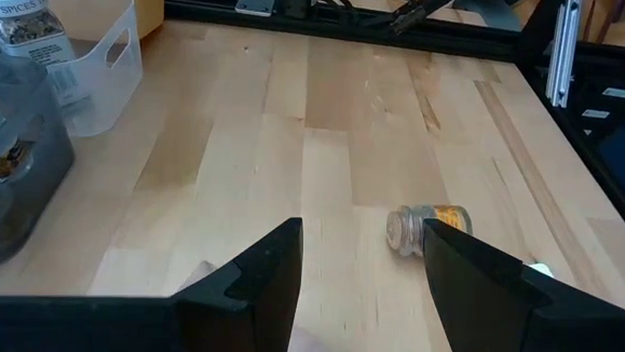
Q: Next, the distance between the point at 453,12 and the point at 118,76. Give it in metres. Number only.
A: 0.574
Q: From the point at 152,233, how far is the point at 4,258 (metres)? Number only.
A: 0.092
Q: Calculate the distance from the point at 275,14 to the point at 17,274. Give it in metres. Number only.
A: 0.417
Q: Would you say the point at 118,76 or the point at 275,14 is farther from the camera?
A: point at 275,14
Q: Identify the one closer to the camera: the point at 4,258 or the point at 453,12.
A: point at 4,258
